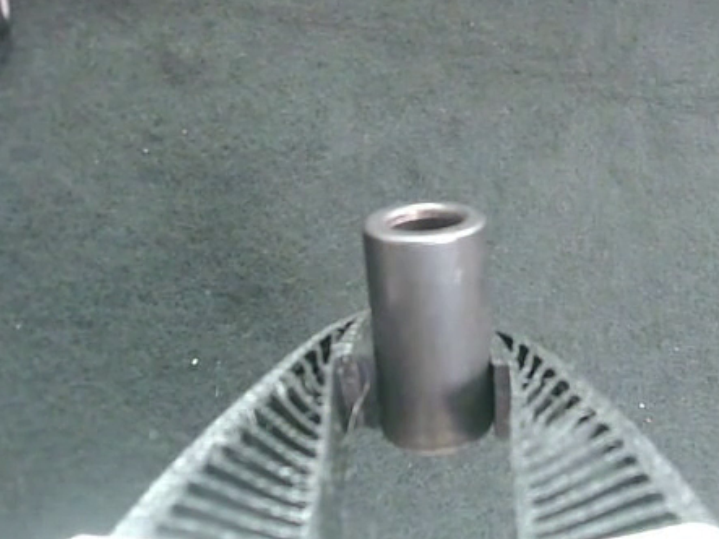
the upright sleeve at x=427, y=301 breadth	1.8cm
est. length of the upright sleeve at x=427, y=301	3.9cm
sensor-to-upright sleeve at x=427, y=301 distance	10.9cm
